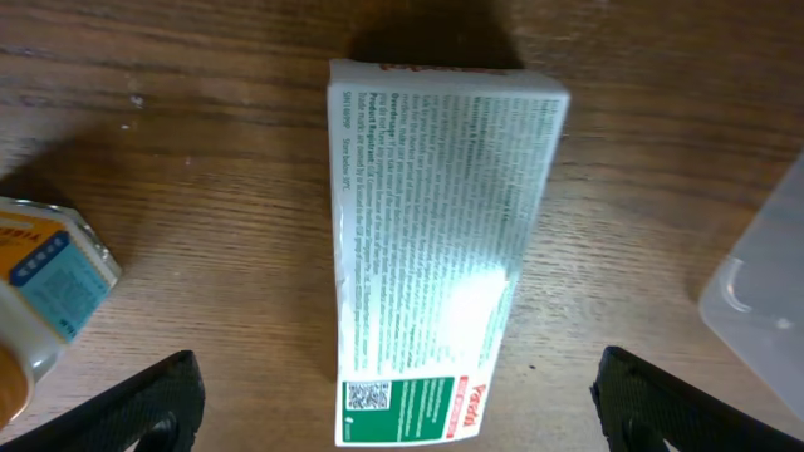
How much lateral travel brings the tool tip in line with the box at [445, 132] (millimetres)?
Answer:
10 to the right
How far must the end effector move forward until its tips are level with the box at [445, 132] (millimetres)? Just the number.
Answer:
16
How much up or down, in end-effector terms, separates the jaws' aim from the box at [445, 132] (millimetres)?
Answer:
52 up
